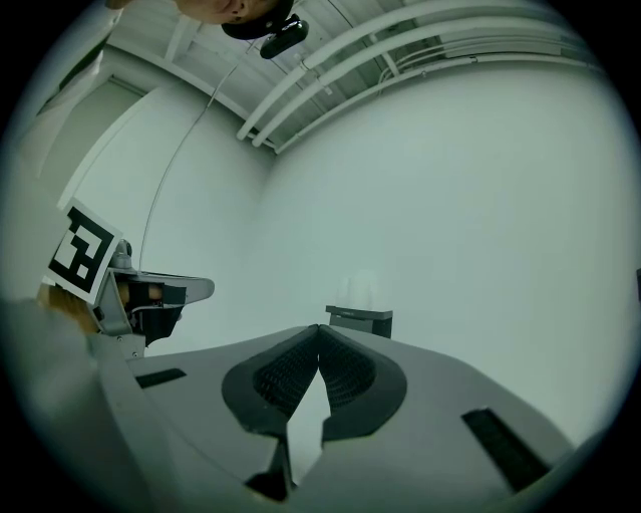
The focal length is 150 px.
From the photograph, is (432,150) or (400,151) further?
(400,151)

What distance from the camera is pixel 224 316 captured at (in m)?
0.96

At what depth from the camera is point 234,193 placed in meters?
1.11

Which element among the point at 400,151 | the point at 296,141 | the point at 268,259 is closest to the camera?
the point at 400,151

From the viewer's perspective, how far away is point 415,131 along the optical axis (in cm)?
48.4

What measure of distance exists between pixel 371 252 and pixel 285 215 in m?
0.62

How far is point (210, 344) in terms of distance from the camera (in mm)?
842

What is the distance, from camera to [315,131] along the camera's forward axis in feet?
3.58

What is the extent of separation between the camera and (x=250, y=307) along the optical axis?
33.52 inches

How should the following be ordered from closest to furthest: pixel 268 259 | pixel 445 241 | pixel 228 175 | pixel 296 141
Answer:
1. pixel 445 241
2. pixel 268 259
3. pixel 228 175
4. pixel 296 141

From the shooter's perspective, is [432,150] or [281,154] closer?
[432,150]

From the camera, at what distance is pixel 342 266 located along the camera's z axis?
53.7 cm

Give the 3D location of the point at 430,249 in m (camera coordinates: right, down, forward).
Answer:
(0.307, -0.019, 0.366)

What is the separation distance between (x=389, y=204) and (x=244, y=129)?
1.42 metres

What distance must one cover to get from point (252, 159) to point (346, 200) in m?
1.23

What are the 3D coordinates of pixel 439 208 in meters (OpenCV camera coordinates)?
(0.358, -0.144, 0.371)

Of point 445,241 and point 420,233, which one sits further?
point 420,233

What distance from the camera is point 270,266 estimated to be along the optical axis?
0.83m

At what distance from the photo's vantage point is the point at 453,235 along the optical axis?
1.087 ft

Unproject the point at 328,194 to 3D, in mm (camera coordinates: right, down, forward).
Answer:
(39, -304, 706)

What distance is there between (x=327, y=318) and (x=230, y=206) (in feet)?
3.72

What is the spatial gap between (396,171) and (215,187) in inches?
48.81

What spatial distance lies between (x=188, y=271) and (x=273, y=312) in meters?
0.68
